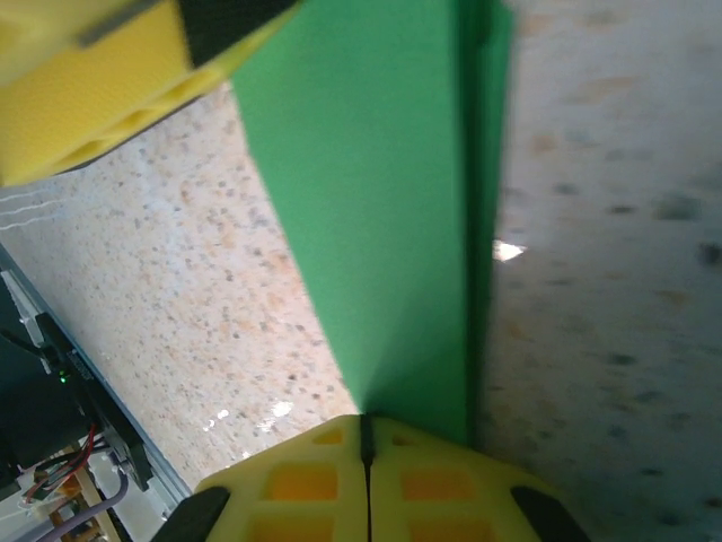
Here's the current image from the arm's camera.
### distance from camera to the spot at pixel column 146, row 442 (mm)? Leave out the unit.
319

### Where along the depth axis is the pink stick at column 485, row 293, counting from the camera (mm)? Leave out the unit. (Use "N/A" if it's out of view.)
N/A

### How far into the scene is the spot at pixel column 228, row 138, counting from the camera (mm)? Leave out the unit.
96

